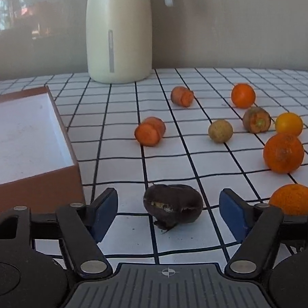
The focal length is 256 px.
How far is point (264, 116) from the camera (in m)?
0.31
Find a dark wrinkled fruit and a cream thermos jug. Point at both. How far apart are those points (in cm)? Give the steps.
Dark wrinkled fruit: pixel (172, 205), depth: about 16.7 cm
Cream thermos jug: pixel (120, 19), depth: about 42.6 cm
Offset in the image plane: about 27.0 cm
Depth offset = 42.6 - 16.7 = 25.9 cm
Distance = sqrt(offset in the image plane^2 + depth offset^2) = sqrt(27.0^2 + 25.9^2) = 37.4 cm
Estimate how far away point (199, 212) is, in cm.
17.5
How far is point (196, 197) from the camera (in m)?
0.18
